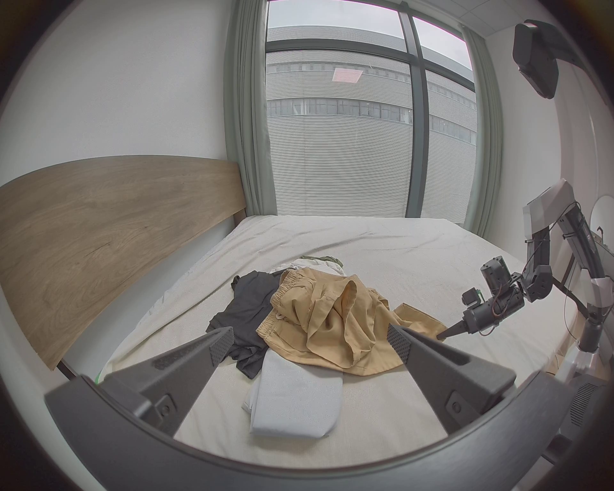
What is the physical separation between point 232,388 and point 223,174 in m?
1.15

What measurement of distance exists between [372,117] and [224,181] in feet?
4.48

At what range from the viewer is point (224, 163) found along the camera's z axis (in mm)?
1013

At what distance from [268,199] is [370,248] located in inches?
37.40

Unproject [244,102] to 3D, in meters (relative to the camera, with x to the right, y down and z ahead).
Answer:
(-0.475, -1.093, 0.979)

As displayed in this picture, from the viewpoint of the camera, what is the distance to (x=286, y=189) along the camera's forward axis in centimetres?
145.5

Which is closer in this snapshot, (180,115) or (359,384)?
(359,384)

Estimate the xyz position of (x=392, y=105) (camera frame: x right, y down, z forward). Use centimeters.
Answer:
(79.2, -130.0, 114.2)

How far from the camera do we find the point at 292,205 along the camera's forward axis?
4.936ft

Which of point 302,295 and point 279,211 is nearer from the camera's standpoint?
point 302,295

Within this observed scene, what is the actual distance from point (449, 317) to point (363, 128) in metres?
1.53

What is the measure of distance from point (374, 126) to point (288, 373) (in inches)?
69.24

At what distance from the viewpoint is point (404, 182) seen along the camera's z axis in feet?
4.70

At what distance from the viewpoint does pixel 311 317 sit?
0.33m

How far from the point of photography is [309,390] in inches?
9.20

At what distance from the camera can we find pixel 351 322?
1.058 feet

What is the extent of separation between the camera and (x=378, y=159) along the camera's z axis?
1357mm

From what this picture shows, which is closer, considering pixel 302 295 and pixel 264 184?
pixel 302 295

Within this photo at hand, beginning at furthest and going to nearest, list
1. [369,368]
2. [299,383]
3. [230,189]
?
[230,189]
[369,368]
[299,383]

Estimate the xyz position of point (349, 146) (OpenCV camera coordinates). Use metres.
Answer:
(0.375, -0.875, 1.316)

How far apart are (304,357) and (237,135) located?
1475 mm

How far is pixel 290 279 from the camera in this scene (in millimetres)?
400

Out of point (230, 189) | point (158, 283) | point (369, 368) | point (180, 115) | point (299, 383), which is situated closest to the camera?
point (299, 383)
